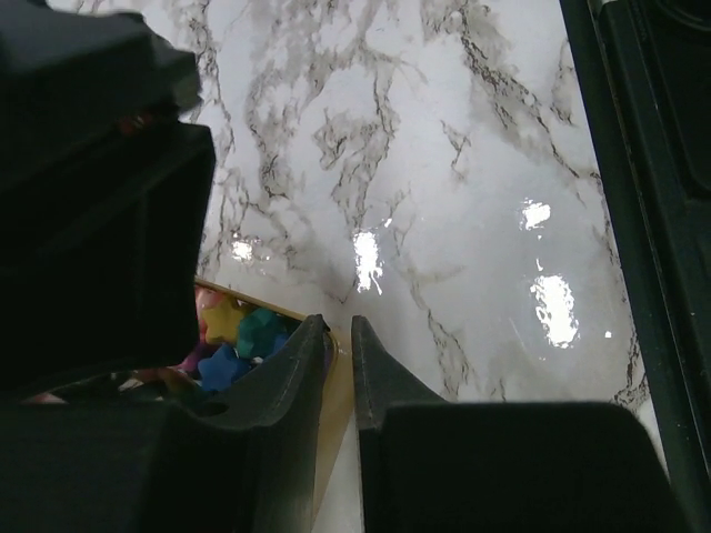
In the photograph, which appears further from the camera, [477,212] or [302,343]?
[477,212]

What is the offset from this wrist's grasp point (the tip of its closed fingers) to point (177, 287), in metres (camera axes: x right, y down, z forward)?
(-0.045, -0.014, -0.027)

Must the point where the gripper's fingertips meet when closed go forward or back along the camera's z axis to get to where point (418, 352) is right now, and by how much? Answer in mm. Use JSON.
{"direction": "forward", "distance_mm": 41}

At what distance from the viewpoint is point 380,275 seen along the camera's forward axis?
20.3 centimetres

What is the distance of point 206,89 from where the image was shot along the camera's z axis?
0.26 metres

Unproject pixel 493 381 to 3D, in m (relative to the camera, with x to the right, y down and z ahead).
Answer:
(0.056, 0.046, 0.180)

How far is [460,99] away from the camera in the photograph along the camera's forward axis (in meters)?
0.22

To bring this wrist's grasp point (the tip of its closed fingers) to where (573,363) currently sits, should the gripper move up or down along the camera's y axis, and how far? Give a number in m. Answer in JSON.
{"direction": "down", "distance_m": 0.019}

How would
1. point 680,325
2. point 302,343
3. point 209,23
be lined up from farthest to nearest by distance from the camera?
point 209,23, point 680,325, point 302,343

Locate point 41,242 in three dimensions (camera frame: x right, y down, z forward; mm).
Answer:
(-45, -4, 62)

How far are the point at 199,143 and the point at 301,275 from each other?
0.12 meters

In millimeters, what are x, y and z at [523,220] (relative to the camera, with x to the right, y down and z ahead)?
(74, -23, 195)

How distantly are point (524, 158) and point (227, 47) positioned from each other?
188mm

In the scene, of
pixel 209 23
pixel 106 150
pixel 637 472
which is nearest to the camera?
pixel 637 472

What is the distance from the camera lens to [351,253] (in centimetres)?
20.9

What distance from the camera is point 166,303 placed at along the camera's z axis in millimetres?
119

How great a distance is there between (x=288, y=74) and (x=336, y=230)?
0.10m

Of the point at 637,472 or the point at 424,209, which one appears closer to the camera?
the point at 637,472

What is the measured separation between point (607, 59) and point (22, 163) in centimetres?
24.0

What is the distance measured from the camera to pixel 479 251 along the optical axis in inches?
7.71

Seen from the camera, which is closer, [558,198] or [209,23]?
[558,198]

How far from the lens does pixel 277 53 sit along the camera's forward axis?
9.92 inches

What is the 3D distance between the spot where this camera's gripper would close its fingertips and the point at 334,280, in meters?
0.06

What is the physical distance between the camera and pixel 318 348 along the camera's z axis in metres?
0.12

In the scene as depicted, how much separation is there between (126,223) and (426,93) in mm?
179

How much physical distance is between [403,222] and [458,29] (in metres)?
0.11

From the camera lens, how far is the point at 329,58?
24.3 centimetres
